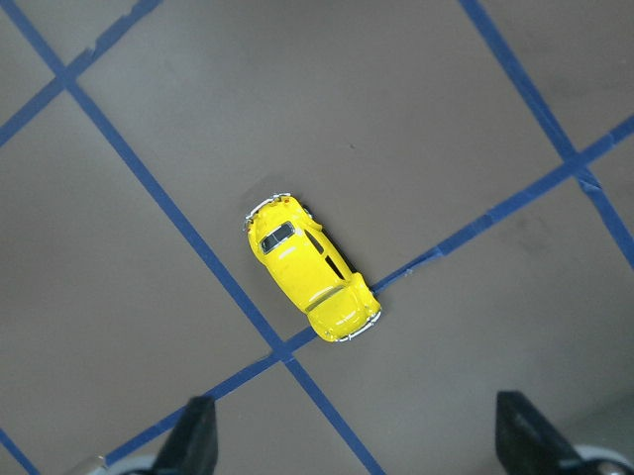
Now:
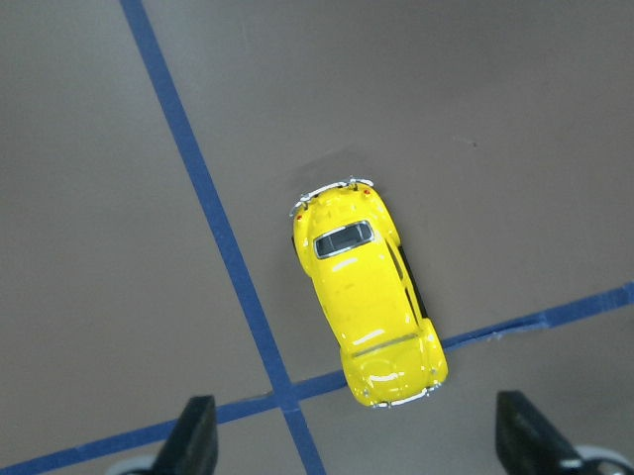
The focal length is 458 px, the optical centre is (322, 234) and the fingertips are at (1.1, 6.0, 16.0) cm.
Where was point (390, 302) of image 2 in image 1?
[316, 269]
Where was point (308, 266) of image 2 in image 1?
[262, 260]
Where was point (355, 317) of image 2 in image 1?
[297, 285]
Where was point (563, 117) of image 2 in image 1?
[405, 110]
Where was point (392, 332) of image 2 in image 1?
[327, 289]
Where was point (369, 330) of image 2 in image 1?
[313, 291]
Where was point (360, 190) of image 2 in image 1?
[282, 201]
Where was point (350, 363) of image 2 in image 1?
[310, 317]
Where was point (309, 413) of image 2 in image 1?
[301, 358]
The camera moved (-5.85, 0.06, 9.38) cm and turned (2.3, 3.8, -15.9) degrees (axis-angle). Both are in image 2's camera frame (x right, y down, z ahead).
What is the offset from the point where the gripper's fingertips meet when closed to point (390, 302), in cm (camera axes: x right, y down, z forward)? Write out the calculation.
Same point in image 1: (316, 269)
Lens distortion: small
With the camera's turn undone = (316, 269) rotated by (-2.3, -3.8, 15.9) degrees = (274, 280)
Disparity in x = 274 − 390 = -116 px
Pixels from centre = 274 − 322 = -48 px
Depth = (focal length × move right − pixels from centre × move ahead) / disparity = (458 × (-5.85) − (-48) × 9.38) / (-116) = (-2679.3 − (-450.24)) / (-116) = -2229.06 / (-116) = 19.2 cm
Right of the camera = (x − centre x) × depth / focal length = (390 − 322) × 19.2 / 458 = 2.9 cm
Down from the camera = (y − centre y) × depth / focal length = (302 − 234) × 19.2 / 458 = 2.9 cm
From the fingertips = (right, down, depth) − fingertips = (2.9, 2.9, 19.2) − (1.1, 6.0, 16.0) = (1.8, -3.1, 3.2) cm
Is that point where the fingertips would close? no
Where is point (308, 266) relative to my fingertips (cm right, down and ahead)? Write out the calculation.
Same point in image 1: (262, 260)
Lens distortion: small
With the camera's turn undone = (262, 260) rotated by (-2.3, -3.8, 15.9) degrees = (224, 257)
Disparity in x = 224 − 308 = -84 px
Pixels from centre = 224 − 322 = -98 px
Depth = (focal length × move right − pixels from centre × move ahead) / disparity = (458 × (-5.85) − (-98) × 9.38) / (-84) = (-2679.3 − (-919.24)) / (-84) = -1760.06 / (-84) = 21.0 cm
Right of the camera = (x − centre x) × depth / focal length = (308 − 322) × 21.0 / 458 = -0.6 cm
Down from the camera = (y − centre y) × depth / focal length = (266 − 234) × 21.0 / 458 = 1.5 cm
From the fingertips = (right, down, depth) − fingertips = (-0.6, 1.5, 21.0) − (1.1, 6.0, 16.0) = (-1.7, -4.5, 5.0) cm
Is that point where the fingertips would close? no
